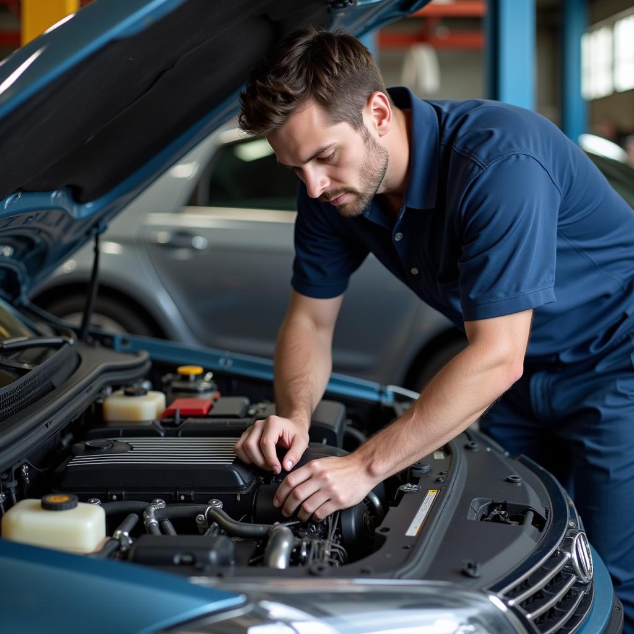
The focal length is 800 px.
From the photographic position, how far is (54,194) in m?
1.82

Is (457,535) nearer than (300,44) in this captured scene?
Yes

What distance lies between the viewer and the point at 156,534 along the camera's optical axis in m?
1.31

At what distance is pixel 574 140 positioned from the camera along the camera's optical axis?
6.95 metres

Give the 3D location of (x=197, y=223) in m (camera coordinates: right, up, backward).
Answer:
(-0.56, 0.44, -3.75)

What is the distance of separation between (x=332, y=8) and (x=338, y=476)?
1.05 m

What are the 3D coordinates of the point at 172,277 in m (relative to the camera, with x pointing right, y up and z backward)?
(-0.67, 0.19, -3.74)

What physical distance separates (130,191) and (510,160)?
104 centimetres

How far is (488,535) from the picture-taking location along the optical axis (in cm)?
133

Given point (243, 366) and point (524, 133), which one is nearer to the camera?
point (524, 133)

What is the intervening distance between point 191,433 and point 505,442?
810mm

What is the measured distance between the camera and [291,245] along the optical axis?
3.60 metres

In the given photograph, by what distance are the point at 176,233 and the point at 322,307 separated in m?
1.84

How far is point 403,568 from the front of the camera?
3.85 ft

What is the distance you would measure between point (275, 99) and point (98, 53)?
0.37 meters

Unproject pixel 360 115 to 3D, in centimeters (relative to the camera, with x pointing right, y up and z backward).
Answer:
(8, 39, -157)

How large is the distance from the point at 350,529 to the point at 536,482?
47 cm

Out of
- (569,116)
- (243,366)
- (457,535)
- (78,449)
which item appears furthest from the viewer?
(569,116)

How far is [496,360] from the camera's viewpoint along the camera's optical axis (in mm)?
1451

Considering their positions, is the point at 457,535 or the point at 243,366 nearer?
the point at 457,535

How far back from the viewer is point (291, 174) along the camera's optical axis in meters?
3.74

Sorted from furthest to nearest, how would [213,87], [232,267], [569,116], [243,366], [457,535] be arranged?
[569,116] → [232,267] → [243,366] → [213,87] → [457,535]

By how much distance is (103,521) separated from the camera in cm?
125
